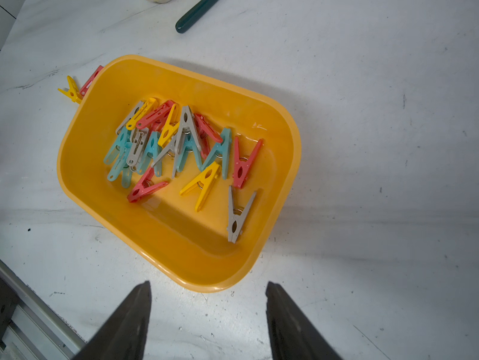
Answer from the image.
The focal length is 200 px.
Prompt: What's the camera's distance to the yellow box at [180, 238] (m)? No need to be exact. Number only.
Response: 0.24

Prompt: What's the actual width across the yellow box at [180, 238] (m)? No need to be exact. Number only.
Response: 0.17

